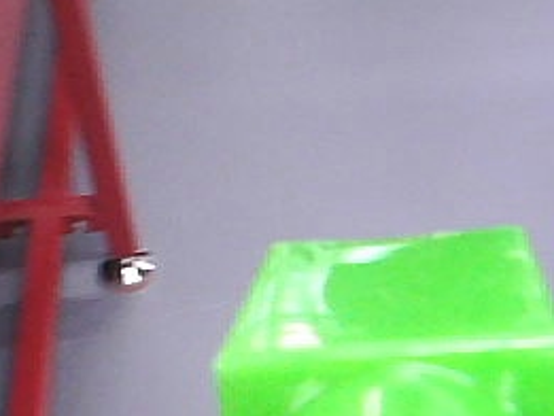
Depth to the spot at pixel (234, 56), please. I need it in cm. -> 204
I'd like the distance from the camera to the block at (395, 374). I need it in cm. -> 10
how far is it the spot at pixel (429, 28) to the block at (395, 374)
I need it in cm. -> 201
81 cm: is the spot at pixel (327, 102) farther than that from the camera? Write 1 for yes and 0 for no. -> 1
how far away is the spot at pixel (172, 257) from the camera in this shot
I need it in cm. -> 164
How far away does the spot at pixel (546, 308) sit from the point where this was shot in cm? -> 11
Work out how far the spot at pixel (291, 389) is from the camera's viewpoint. I need it in cm. -> 10
How far is the spot at pixel (429, 28) from where the picture was taken in cm? -> 205
